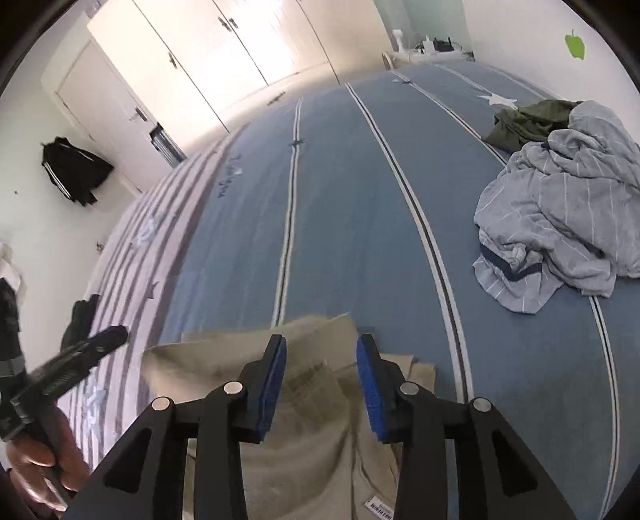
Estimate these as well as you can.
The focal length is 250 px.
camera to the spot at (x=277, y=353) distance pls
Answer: 9.4 cm.
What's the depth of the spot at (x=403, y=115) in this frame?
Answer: 40.2 cm.
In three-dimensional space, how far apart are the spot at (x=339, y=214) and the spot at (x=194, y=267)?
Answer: 26.6 cm.
